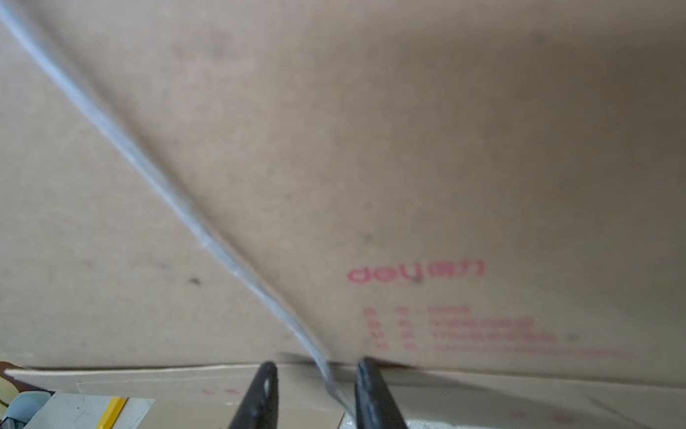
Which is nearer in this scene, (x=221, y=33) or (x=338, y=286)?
(x=221, y=33)

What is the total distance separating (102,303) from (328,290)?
2.78 inches

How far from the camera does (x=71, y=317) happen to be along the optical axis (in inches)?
4.10

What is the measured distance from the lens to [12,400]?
1.652 feet

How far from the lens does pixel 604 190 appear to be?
53 mm

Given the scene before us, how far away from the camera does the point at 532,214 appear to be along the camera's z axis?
0.057 m

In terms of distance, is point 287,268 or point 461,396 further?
point 461,396

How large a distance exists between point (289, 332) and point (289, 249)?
1.22 inches

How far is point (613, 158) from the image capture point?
0.049 meters

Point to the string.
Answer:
(156, 179)

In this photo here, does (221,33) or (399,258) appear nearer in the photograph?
(221,33)

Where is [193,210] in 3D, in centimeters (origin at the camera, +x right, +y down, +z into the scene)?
(-2.9, -0.1, 6.3)

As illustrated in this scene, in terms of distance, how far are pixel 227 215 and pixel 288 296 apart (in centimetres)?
2.7

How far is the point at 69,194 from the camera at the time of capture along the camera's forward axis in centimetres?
6.3

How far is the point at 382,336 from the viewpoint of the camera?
0.288ft

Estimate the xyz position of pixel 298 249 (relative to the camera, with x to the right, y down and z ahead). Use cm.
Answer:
(-1.0, 0.7, 6.9)

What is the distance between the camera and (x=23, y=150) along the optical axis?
0.183ft

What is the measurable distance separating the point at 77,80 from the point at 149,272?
48 millimetres
